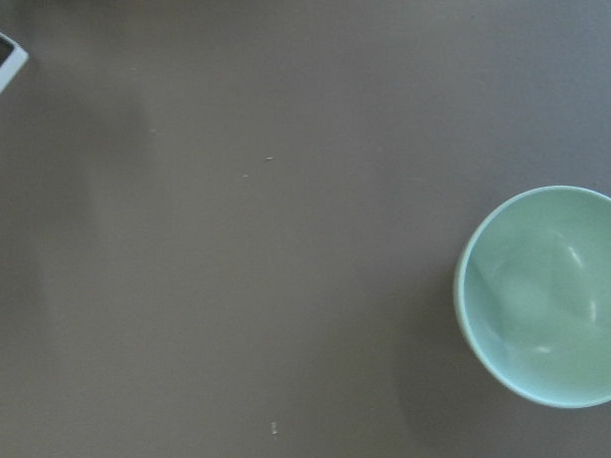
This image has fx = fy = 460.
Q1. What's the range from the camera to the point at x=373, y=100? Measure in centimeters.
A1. The camera is 35.8 centimeters from the point at x=373, y=100.

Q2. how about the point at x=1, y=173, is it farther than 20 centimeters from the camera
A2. Yep

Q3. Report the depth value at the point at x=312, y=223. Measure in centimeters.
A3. 34.3 centimeters.

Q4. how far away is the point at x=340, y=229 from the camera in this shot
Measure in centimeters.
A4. It's 34.3 centimeters away.

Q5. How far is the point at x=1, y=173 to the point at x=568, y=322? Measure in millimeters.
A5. The distance is about 427 millimeters.

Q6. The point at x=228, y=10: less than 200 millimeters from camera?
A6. Nope

